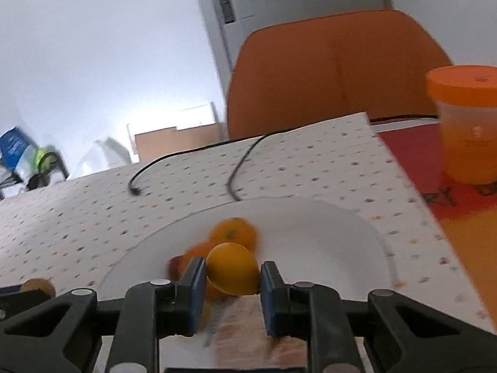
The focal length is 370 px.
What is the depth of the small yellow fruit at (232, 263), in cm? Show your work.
Physical size ≈ 2.0 cm
Endpoints: (232, 243), (232, 295)
Apparent size = 295 - 243 = 52 px
Depth = focal length × physical size / apparent size = 370 × 2.0 / 52 = 14.2 cm
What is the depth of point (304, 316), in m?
0.091
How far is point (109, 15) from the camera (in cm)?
155.6
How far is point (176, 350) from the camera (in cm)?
22.4
